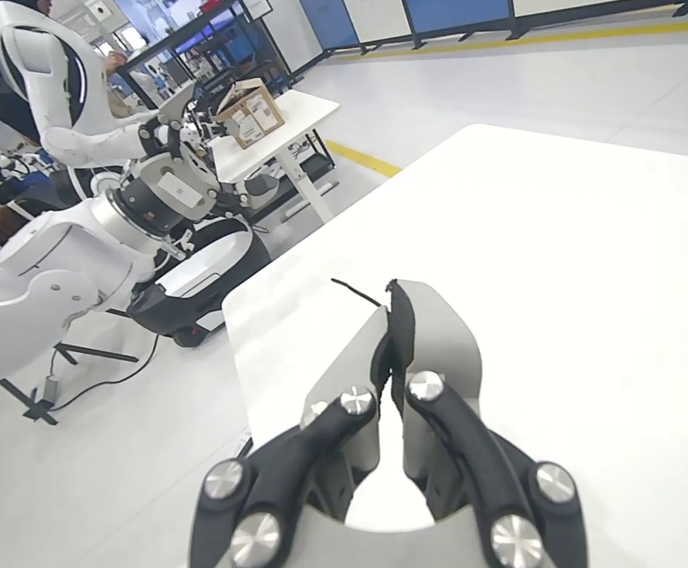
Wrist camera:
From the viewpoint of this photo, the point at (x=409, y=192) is 575 mm away.
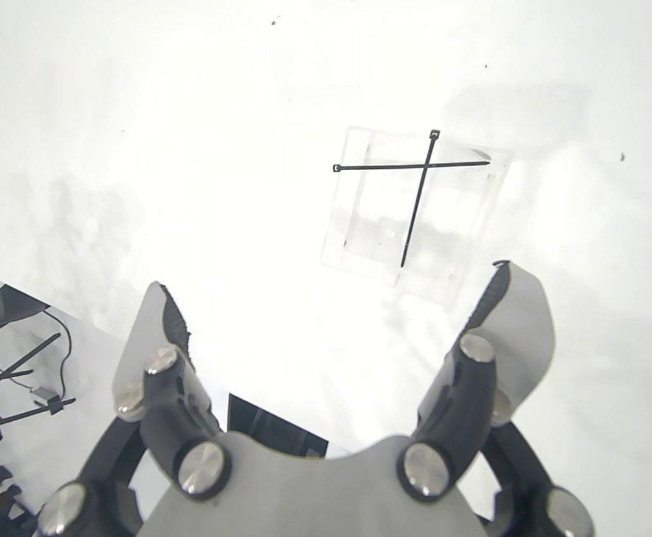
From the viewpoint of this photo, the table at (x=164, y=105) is 276 mm away.
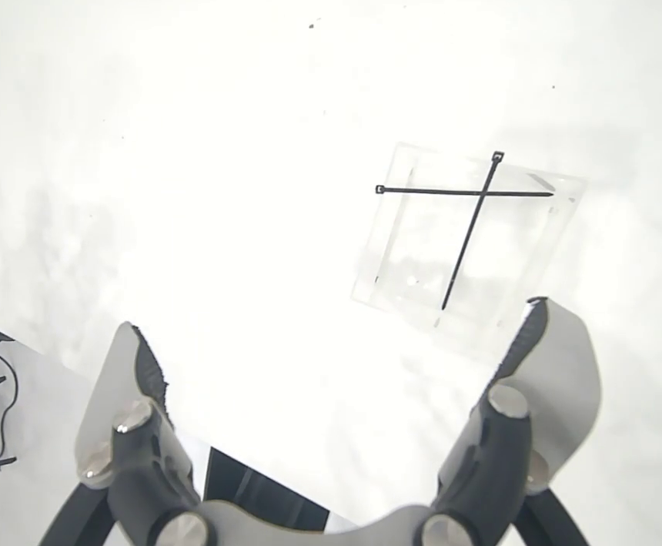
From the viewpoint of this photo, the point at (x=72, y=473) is 1717 mm away.
